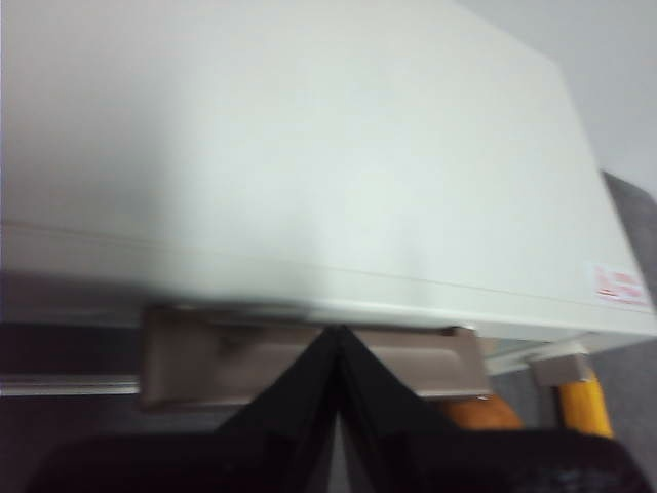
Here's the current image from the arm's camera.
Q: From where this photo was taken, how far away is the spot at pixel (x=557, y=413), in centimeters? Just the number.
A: 50.8
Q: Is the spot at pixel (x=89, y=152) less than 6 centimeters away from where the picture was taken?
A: Nope.
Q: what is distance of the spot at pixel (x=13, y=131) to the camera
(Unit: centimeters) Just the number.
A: 12.4
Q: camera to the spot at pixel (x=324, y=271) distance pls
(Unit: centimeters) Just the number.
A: 16.1
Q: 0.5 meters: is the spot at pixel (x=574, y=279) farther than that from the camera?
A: Nope.
